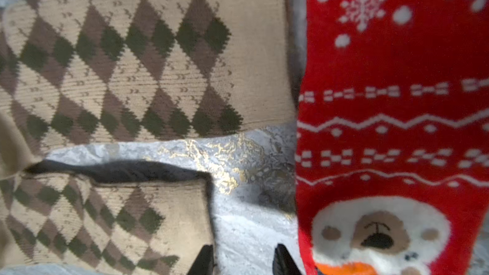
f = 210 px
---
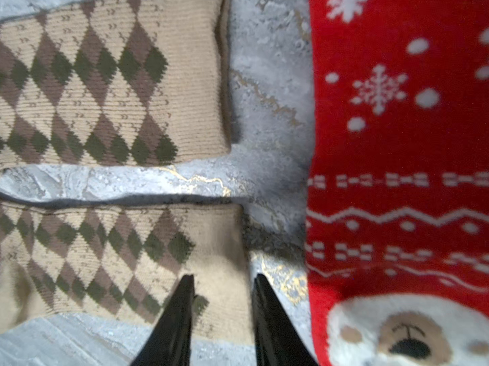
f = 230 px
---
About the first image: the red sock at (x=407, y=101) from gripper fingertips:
9.2 cm
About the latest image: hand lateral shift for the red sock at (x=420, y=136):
6.7 cm right
